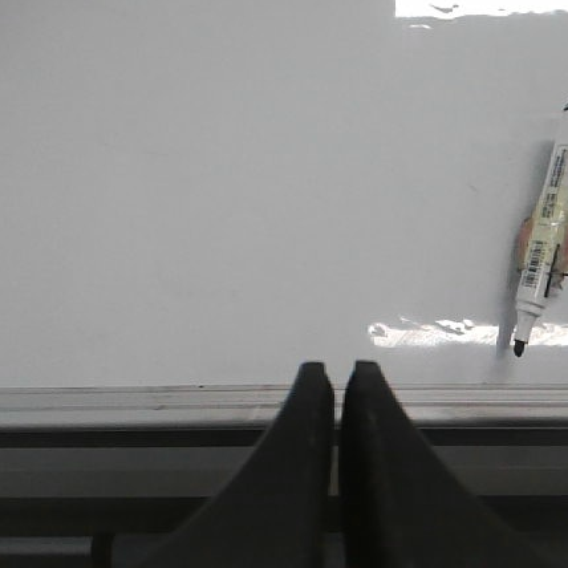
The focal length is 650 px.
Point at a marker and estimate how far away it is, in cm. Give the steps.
Position in the image: (548, 232)
Edges: (538, 317), (564, 108)
Span in the image = √((564 − 538)² + (317 − 108)²) = 211 px
Actual span ≈ 11.4 cm
Depth = focal length × actual span ÷ span in the image = 650 × 11.4 ÷ 211 = 35.1 cm
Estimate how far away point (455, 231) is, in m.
0.35
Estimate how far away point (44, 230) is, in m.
0.35
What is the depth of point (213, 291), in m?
0.34
